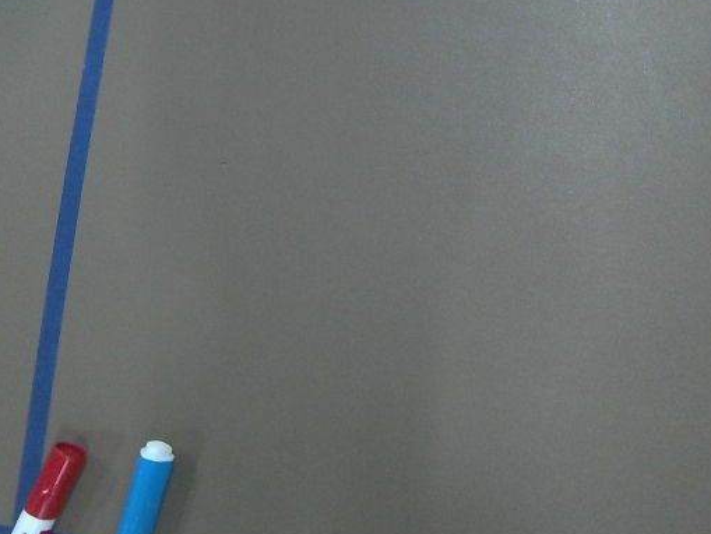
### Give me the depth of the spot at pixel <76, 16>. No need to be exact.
roughly 13 in

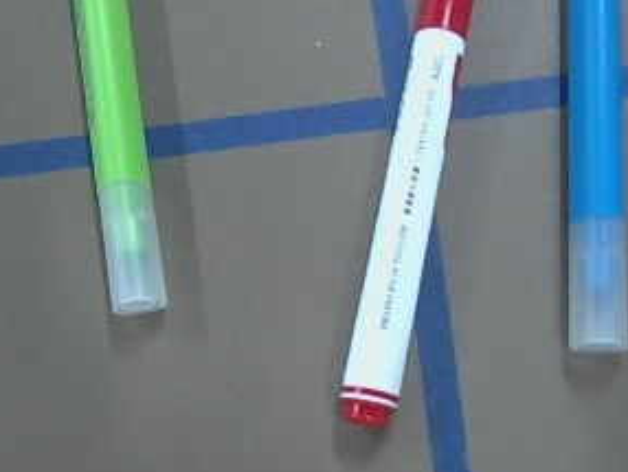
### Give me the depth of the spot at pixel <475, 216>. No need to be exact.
roughly 11 in

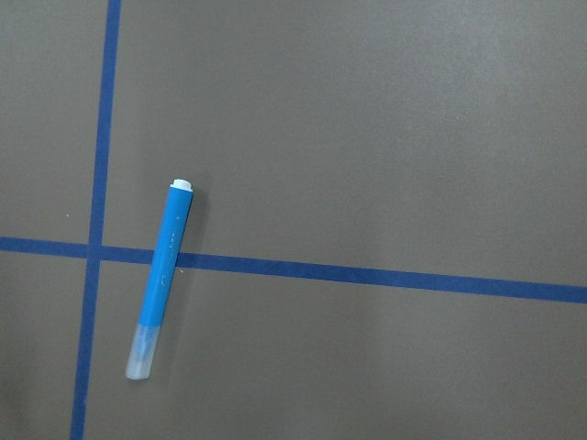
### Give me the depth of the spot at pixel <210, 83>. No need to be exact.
roughly 11 in

